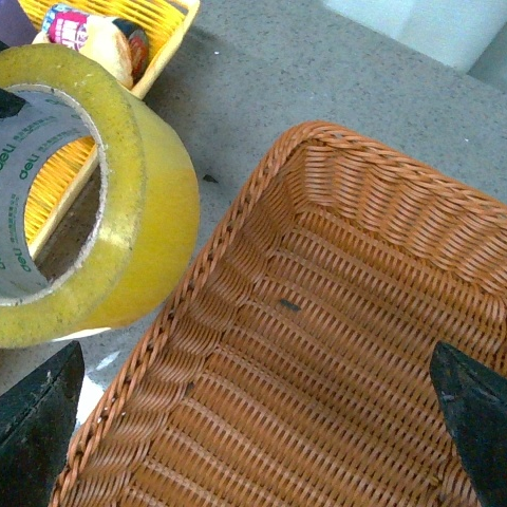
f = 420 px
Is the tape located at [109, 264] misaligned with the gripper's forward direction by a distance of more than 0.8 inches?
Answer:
Yes
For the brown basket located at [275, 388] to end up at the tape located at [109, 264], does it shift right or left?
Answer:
Left
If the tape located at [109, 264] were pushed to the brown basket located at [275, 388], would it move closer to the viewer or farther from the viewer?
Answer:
Farther
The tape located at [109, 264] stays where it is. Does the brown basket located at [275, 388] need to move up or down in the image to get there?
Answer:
Up
